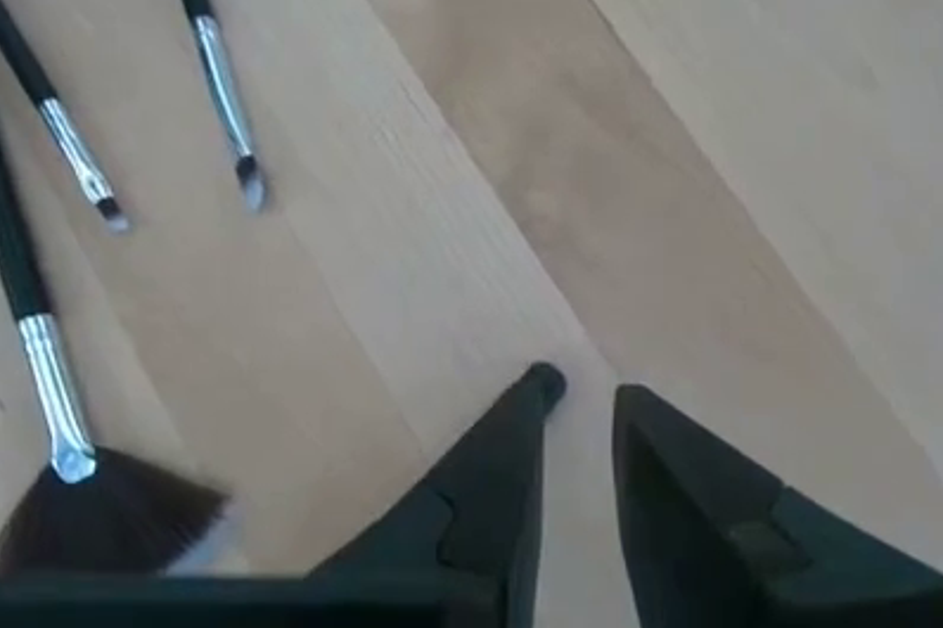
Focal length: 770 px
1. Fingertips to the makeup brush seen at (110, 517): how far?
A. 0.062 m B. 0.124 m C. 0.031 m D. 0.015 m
B.
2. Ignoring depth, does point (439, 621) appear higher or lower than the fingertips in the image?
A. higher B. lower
B.
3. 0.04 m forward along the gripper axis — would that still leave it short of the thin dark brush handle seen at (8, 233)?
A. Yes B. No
A.
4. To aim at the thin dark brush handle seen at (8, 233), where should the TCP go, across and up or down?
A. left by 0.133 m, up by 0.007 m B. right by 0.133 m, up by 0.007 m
A.
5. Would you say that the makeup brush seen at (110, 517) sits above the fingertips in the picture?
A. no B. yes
A.
